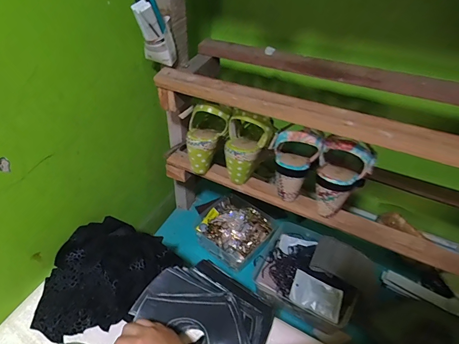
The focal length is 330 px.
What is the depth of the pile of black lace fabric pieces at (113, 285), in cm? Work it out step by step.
Endpoints: (50, 340), (156, 236)
Physical size ~ 27.4 cm
Size in the image = sqrt((156 - 50)**2 + (340 - 236)**2) = 148 px
Depth = focal length * physical size / size in the image = 330 * 27.4 / 148 = 61.1 cm
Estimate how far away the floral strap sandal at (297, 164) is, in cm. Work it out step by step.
Endpoints: (319, 131), (282, 199)
Physical size ~ 13.8 cm
Size in the image = sqrt((319 - 282)**2 + (199 - 131)**2) = 77 px
Depth = focal length * physical size / size in the image = 330 * 13.8 / 77 = 59.1 cm
